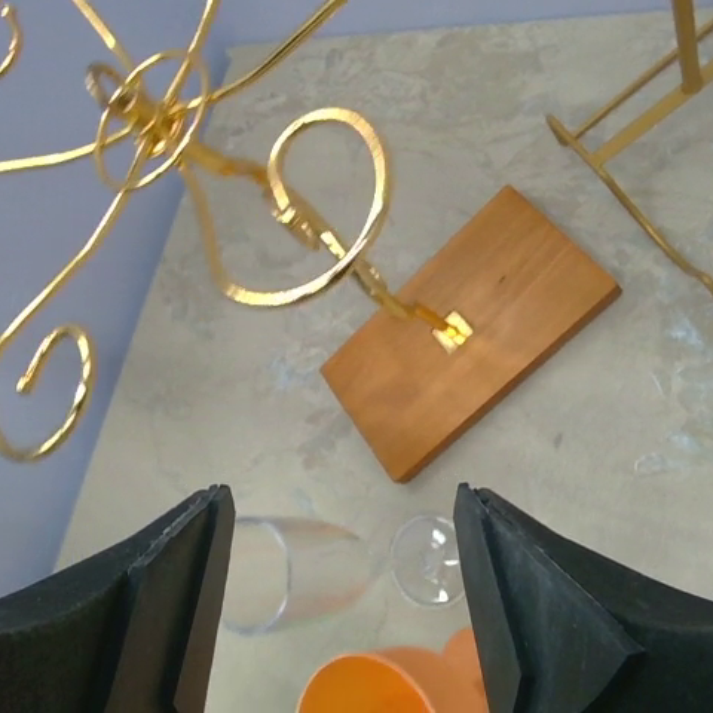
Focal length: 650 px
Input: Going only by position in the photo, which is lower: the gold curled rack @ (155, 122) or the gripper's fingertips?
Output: The gripper's fingertips.
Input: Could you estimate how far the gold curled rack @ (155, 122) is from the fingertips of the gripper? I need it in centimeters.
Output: 16.4 centimeters.
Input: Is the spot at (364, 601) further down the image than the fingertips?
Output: Yes.
